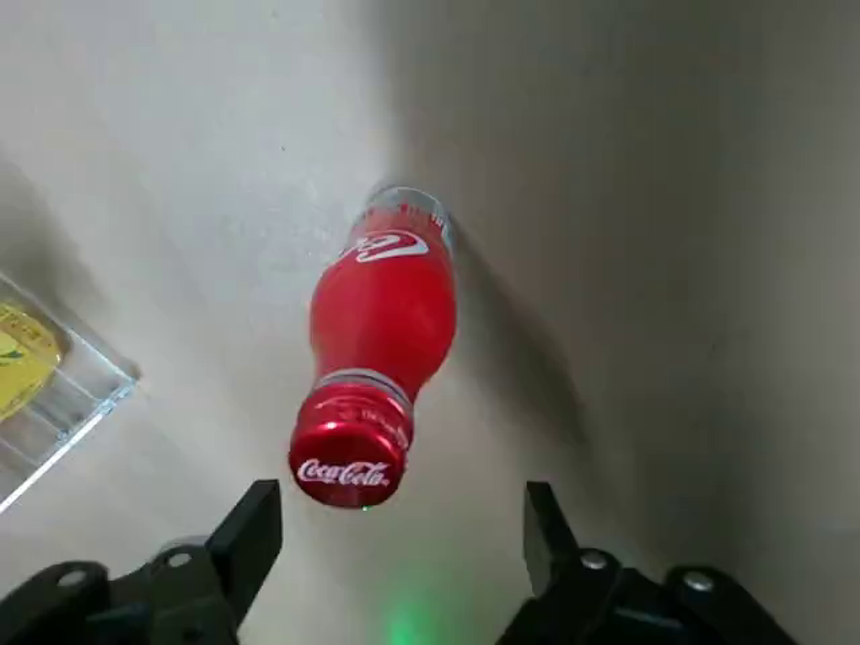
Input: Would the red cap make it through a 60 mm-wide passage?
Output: Yes.
